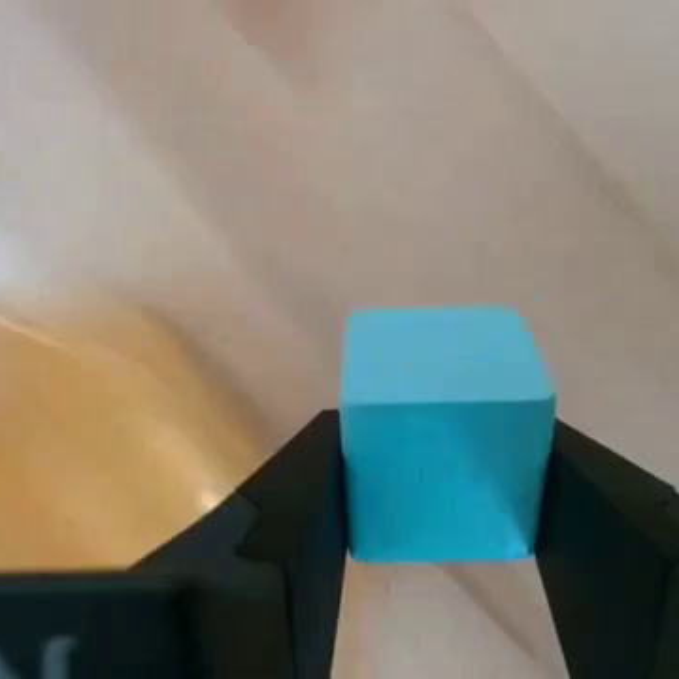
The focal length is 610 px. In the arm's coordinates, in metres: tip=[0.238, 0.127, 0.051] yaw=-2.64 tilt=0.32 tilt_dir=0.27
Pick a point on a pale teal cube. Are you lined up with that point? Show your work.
Pale teal cube: pixel (447, 434)
Going straight down, the gripper lands at: (439, 439)
Gap right in the image ~ 0.007 m
Gap up in the image ~ 0.012 m
Image right, in the arm's axes = (cos(yaw), sin(yaw)) = (cos(-2.64), sin(-2.64)) = (-0.877, -0.481)
Image up, in the arm's axes = (-sin(yaw), cos(yaw)) = (0.481, -0.877)
Move = gap right * image right + gap up * image up = 0.007 * (-0.877, -0.481) + 0.012 * (0.481, -0.877) = (0.000, -0.014) m
Goal = tip + move = (0.238, 0.127) + (0.000, -0.014) = (0.238, 0.113) m
Length of the move = sqrt(0.000**2 + (-0.014)**2) = 0.014 m
Lined up (within 0.02 m)? 0.014 < 0.02, so yes
